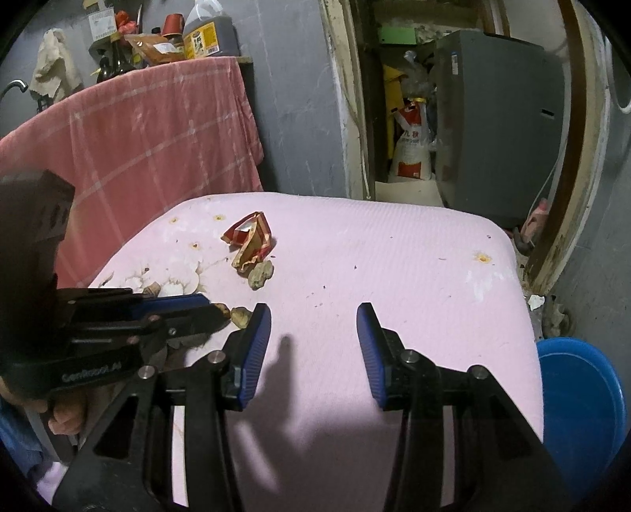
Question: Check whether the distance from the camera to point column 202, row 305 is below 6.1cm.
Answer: nope

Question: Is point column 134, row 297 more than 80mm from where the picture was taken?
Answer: yep

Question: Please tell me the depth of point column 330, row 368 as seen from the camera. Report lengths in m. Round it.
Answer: approx. 0.12m

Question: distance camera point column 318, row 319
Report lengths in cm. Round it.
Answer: approx. 15cm

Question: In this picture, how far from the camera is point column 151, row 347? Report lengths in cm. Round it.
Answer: approx. 10cm

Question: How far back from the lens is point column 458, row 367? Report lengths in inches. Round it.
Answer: approx. 4in

